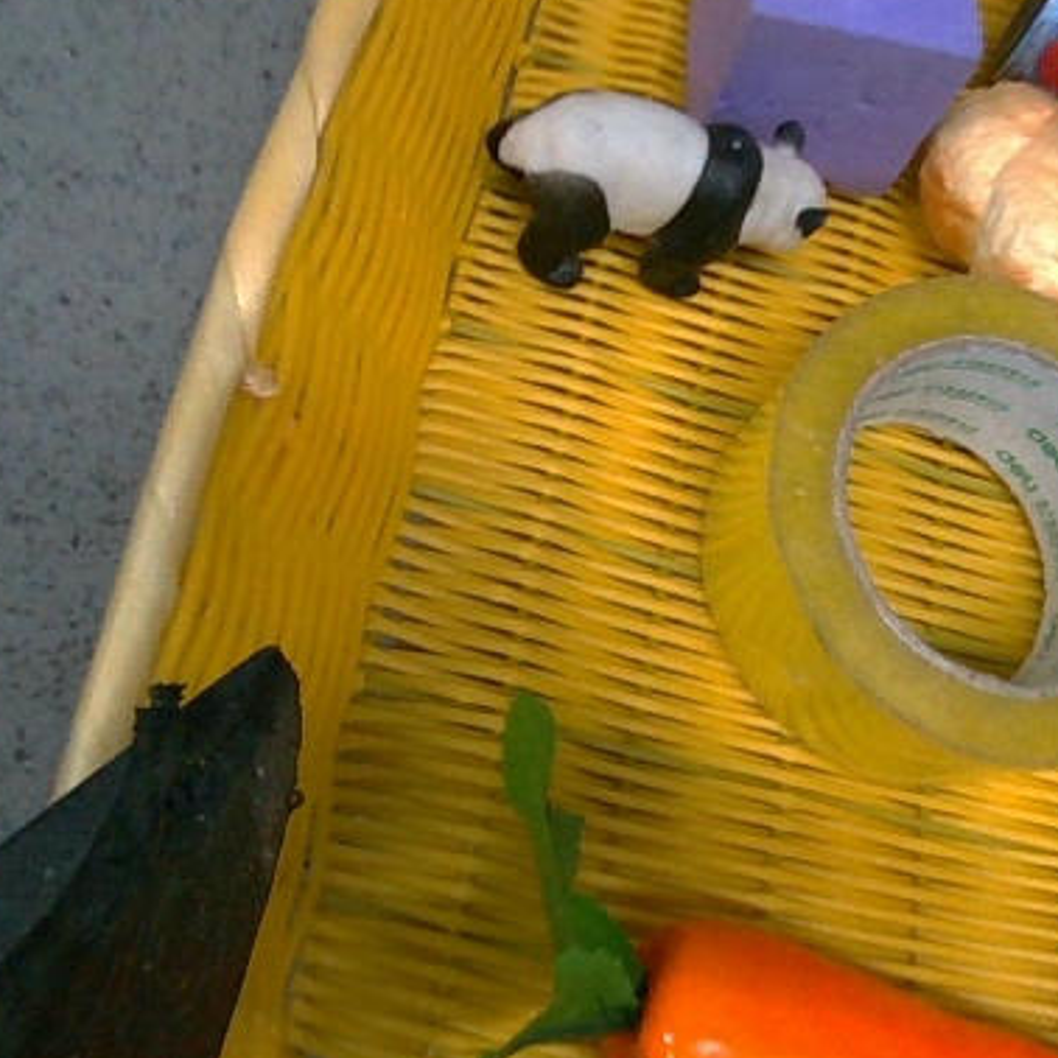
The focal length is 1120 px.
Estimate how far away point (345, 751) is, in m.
0.23
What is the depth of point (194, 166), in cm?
27.7
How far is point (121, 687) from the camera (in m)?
0.17
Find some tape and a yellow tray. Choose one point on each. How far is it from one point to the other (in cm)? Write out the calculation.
Tape: pixel (992, 368), depth ~ 26.2 cm
Yellow tray: pixel (432, 471), depth ~ 25.9 cm
Difference in the image plane ~ 13.3 cm
Depth difference = 26.2 - 25.9 = 0.3 cm
Total distance = sqrt(difference in the image plane**2 + depth difference**2) = sqrt(13.3**2 + 0.3**2) = 13.3 cm
